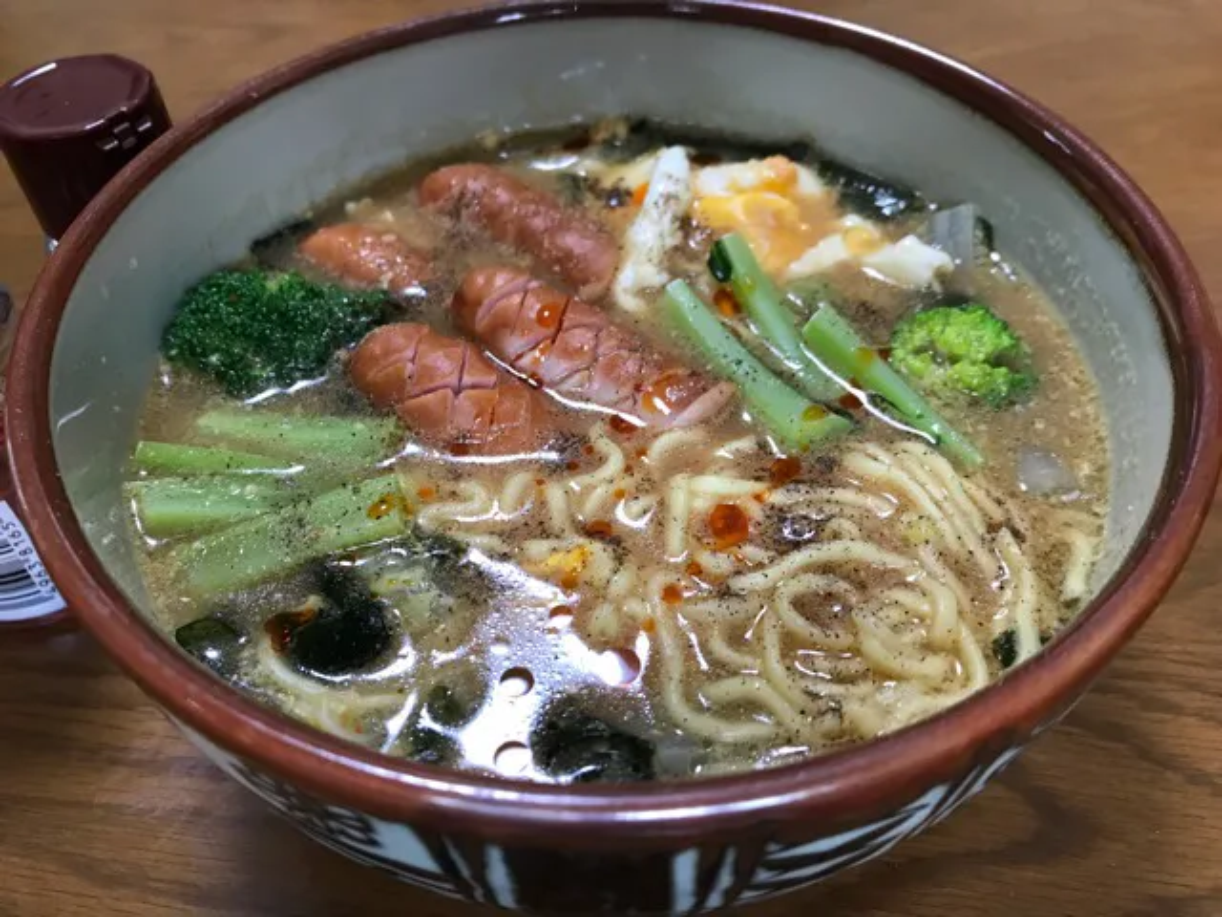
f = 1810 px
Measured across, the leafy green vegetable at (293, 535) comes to 1.1 centimeters.
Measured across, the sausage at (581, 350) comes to 1.8 centimeters.
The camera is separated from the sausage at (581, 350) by 34.7 centimeters.
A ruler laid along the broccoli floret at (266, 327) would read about 4.4 centimeters.
